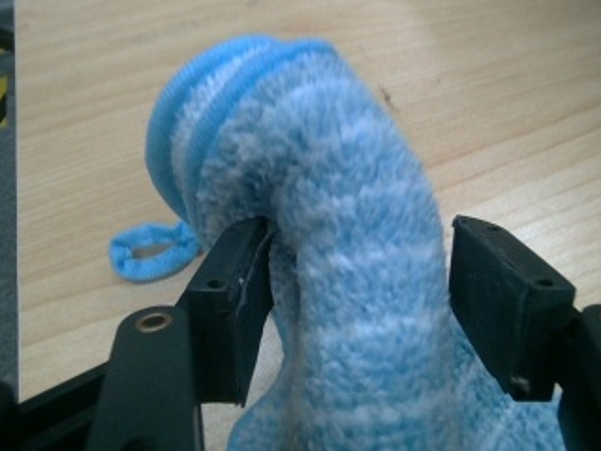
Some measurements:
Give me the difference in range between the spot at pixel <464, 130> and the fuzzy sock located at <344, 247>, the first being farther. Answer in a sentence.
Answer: The camera's distance to the spot at pixel <464, 130> is greater than its distance to the fuzzy sock located at <344, 247> by 9.7 cm.
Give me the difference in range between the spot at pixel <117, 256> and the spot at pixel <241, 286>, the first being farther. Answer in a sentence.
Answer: The camera's distance to the spot at pixel <117, 256> is greater than its distance to the spot at pixel <241, 286> by 8.6 cm.
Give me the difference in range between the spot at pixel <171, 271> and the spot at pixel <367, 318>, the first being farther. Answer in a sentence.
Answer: The camera's distance to the spot at pixel <171, 271> is greater than its distance to the spot at pixel <367, 318> by 8.6 cm.
